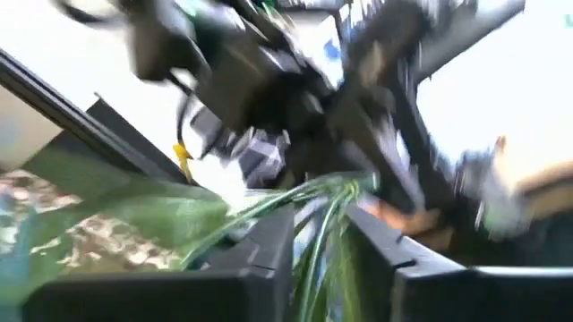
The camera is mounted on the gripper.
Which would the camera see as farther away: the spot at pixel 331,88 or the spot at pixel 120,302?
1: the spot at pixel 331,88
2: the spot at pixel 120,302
1
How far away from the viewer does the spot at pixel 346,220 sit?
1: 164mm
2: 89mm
2
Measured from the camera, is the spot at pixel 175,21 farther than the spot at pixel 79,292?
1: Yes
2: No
1
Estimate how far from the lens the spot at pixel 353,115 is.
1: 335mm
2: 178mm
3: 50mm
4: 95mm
2
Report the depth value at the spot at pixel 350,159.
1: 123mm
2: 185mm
2
